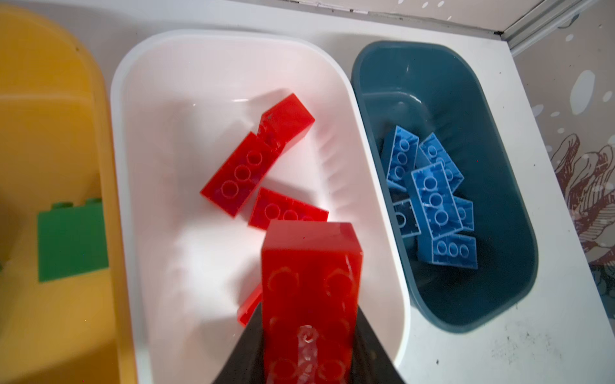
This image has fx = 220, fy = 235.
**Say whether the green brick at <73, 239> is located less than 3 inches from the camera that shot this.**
no

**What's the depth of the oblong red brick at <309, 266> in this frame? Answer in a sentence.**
The distance from the camera to the oblong red brick at <309, 266> is 2.6 inches.

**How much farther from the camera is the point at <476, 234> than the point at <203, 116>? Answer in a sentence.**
Subtracting the depth of the point at <203, 116> from that of the point at <476, 234> gives 2.6 inches.

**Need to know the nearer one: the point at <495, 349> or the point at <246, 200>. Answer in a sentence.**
Between the point at <495, 349> and the point at <246, 200>, the one that comes first in depth is the point at <246, 200>.

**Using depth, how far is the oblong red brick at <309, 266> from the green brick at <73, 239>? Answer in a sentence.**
The direct distance between the oblong red brick at <309, 266> and the green brick at <73, 239> works out to 6.1 inches.

